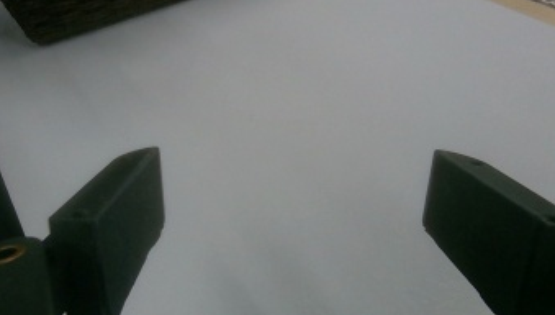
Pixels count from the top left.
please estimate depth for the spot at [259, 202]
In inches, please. Around 8.7 inches.
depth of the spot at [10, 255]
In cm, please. Around 6.2 centimetres.
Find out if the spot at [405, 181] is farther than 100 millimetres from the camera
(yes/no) Yes.
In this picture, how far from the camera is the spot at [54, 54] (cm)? Around 31.1 centimetres.
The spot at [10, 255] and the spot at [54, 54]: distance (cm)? Around 31.5 centimetres.
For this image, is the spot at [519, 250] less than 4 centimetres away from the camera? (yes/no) No.
